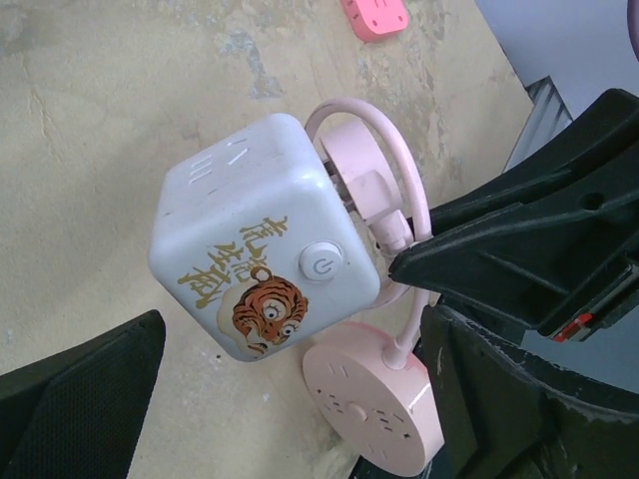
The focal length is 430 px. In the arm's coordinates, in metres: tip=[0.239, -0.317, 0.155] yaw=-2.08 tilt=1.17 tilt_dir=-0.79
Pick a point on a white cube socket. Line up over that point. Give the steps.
White cube socket: pixel (261, 263)
Going straight down, the gripper lands at: (299, 313)
Gap right in the image ≈ -0.025 m
Gap up in the image ≈ 0.011 m
Image right, in the arm's axes = (cos(yaw), sin(yaw)) = (cos(-2.08), sin(-2.08)) = (-0.487, -0.873)
Image up, in the arm's axes = (-sin(yaw), cos(yaw)) = (0.873, -0.487)
Move = gap right × image right + gap up × image up = -0.025 × (-0.487, -0.873) + 0.011 × (0.873, -0.487) = (0.022, 0.016) m
New position = tip + move = (0.239, -0.317) + (0.022, 0.016) = (0.261, -0.301) m
Length of the move = √(0.022² + 0.016²) = 0.027 m
Lined up to begin with (within 0.02 m)? 0.027 ≥ 0.02, so no
